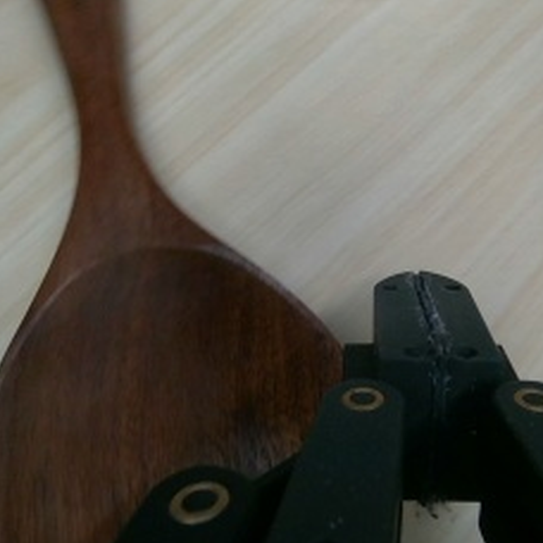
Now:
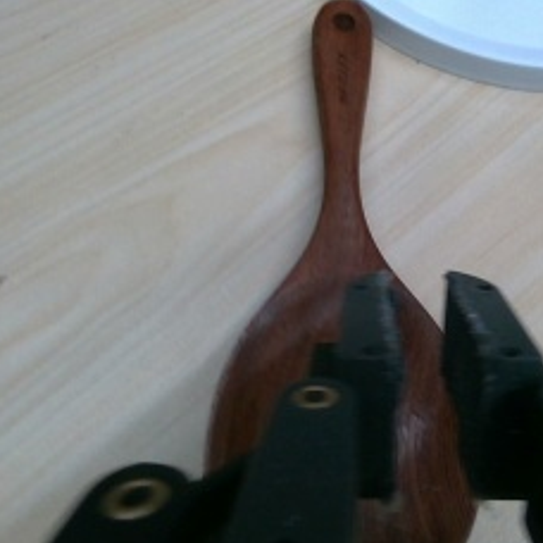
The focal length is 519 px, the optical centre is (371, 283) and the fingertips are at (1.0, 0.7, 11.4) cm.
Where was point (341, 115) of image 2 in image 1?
[80, 26]
